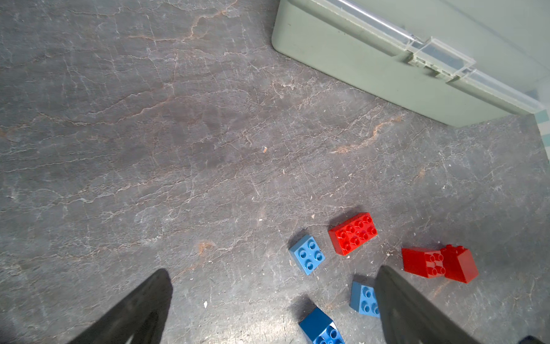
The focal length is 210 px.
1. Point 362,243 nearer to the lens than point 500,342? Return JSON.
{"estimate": true}
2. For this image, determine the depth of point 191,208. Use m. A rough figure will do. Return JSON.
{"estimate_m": 0.24}
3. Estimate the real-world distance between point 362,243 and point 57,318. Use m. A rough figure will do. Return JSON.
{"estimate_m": 0.34}
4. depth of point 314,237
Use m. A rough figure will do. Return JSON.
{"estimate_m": 0.29}
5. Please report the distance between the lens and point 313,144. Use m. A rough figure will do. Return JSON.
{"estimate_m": 0.31}
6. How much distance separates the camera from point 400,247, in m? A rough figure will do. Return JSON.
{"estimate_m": 0.33}
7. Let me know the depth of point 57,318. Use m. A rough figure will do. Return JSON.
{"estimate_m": 0.19}
